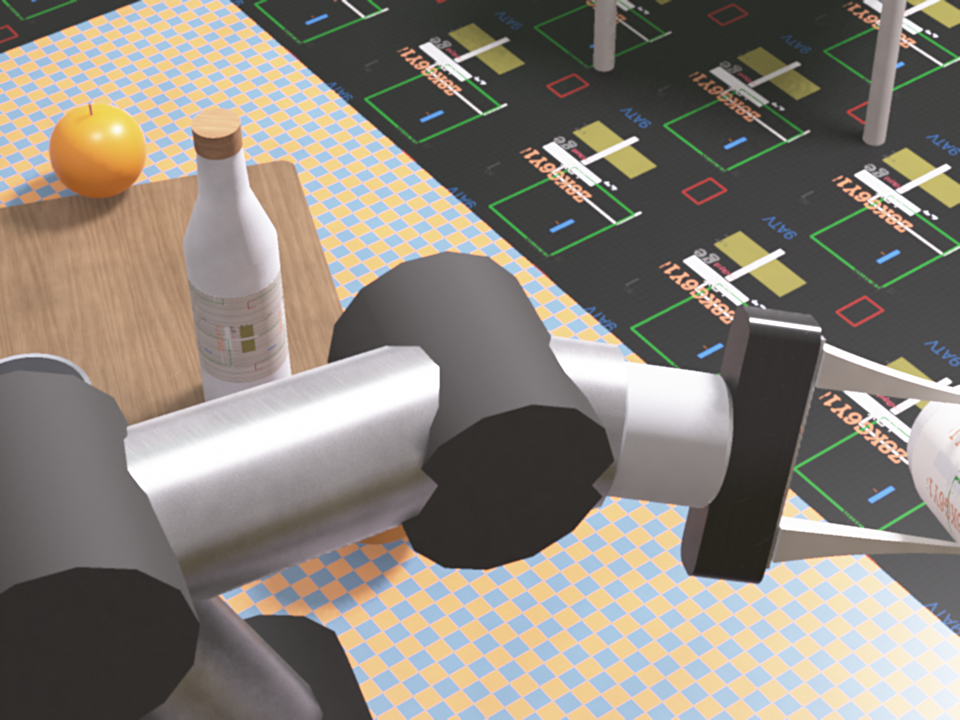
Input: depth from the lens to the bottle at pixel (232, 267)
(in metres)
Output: approx. 1.31 metres
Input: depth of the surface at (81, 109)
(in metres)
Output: approx. 1.56 metres
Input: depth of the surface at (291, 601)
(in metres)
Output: approx. 1.29 metres
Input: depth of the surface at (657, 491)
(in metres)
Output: approx. 1.02 metres
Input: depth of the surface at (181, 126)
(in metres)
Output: approx. 1.65 metres
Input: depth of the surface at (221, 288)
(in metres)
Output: approx. 1.32 metres
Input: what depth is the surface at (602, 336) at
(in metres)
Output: approx. 1.46 metres
